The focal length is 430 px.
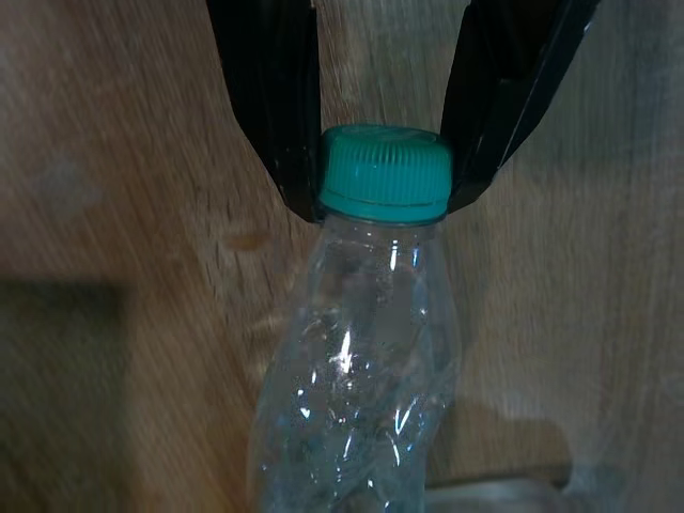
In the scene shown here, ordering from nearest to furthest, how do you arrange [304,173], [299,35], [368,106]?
[299,35] → [304,173] → [368,106]

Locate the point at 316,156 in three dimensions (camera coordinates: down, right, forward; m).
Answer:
(-0.021, -0.005, 0.084)

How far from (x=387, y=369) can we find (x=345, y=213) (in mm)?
49

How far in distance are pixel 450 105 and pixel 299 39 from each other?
0.127 feet

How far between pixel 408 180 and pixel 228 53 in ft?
0.116

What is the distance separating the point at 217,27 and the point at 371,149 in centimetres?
3.1

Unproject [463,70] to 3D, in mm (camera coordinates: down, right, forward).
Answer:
(-35, 22, 77)

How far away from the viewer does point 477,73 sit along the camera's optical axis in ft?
0.233

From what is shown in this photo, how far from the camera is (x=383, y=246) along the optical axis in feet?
0.281

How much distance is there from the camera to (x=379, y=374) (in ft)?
0.356

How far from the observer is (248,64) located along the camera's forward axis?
0.065 meters

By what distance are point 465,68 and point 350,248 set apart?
0.129 feet

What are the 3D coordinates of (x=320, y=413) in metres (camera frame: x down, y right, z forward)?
(0.039, -0.006, 0.111)

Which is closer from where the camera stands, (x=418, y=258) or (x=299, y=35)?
(x=299, y=35)

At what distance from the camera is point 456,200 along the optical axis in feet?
0.284

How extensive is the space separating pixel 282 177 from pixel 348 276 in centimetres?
2.6

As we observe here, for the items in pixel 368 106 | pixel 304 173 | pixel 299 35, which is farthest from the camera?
pixel 368 106

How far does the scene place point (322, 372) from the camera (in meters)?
0.107

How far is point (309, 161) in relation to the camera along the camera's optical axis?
8.3cm

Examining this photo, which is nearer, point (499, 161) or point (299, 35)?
point (299, 35)

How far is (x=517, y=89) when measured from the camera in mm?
67

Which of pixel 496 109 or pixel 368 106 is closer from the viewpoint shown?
pixel 496 109

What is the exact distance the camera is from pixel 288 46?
6.1 cm
